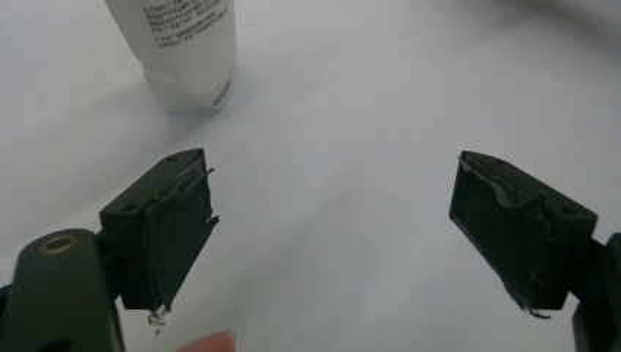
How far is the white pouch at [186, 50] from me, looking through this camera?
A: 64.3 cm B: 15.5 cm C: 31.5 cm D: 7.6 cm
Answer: B
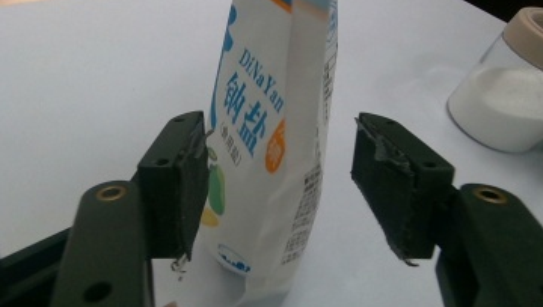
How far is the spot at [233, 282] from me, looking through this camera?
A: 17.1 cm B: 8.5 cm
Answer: A
